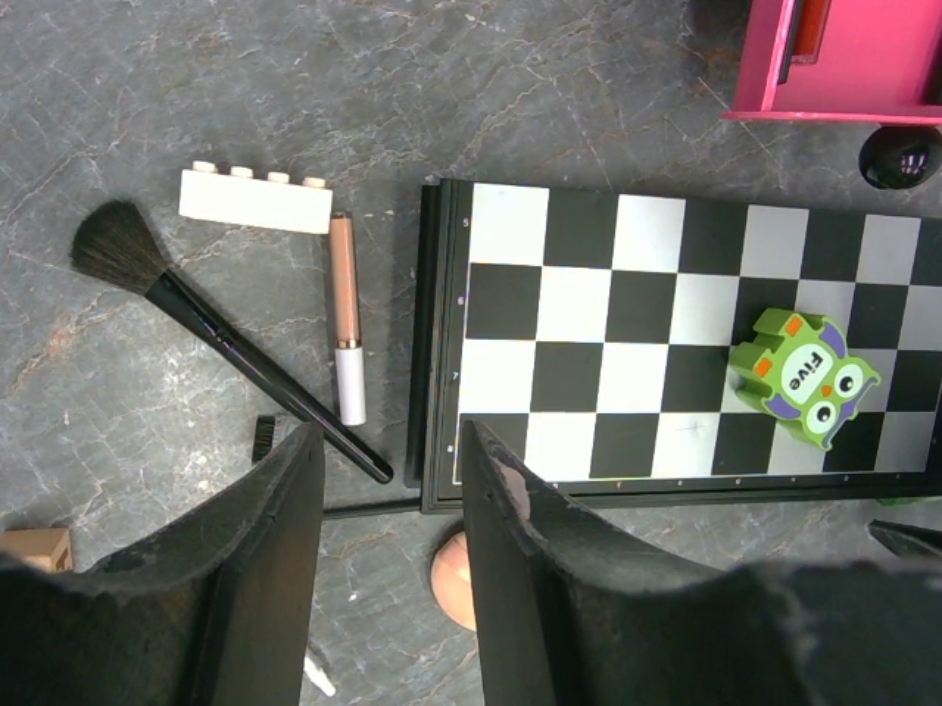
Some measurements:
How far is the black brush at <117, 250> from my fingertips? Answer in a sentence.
Measured from the fingertips, the black brush at <117, 250> is 190 millimeters away.
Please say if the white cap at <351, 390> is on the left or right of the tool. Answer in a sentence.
In this image, the white cap at <351, 390> sits on the gripper's left.
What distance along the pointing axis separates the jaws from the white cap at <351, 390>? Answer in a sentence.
The white cap at <351, 390> lies ahead of the gripper tips, along the gripper axis, by 107 millimeters.
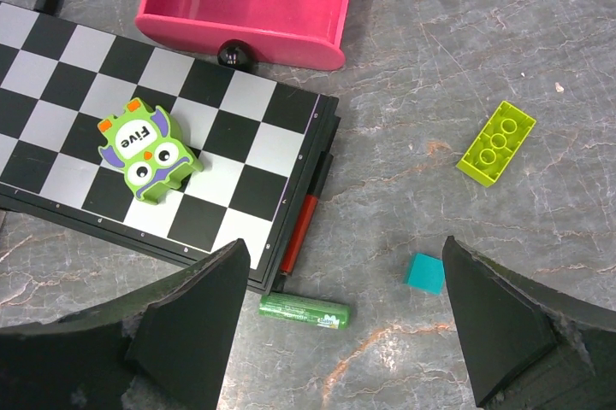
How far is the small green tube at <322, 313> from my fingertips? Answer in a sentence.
Measured from the fingertips, the small green tube at <322, 313> is 142 millimeters away.
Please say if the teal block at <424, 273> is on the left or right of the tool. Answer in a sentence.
In this image, the teal block at <424, 273> sits on the gripper's right.
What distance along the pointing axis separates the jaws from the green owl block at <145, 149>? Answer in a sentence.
The green owl block at <145, 149> lies ahead of the gripper tips, along the gripper axis, by 116 millimeters.
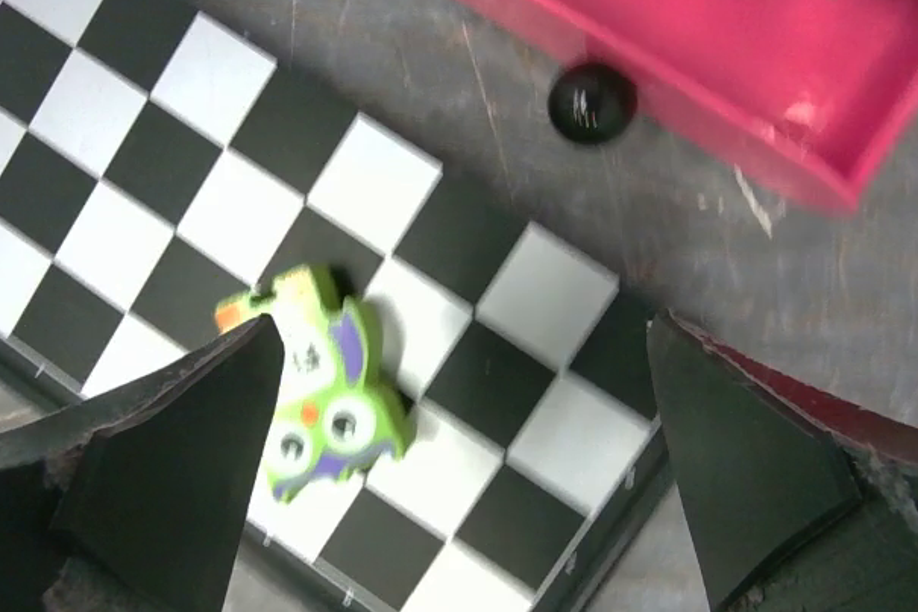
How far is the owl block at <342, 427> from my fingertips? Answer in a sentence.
Measured from the fingertips, the owl block at <342, 427> is 82 millimeters away.
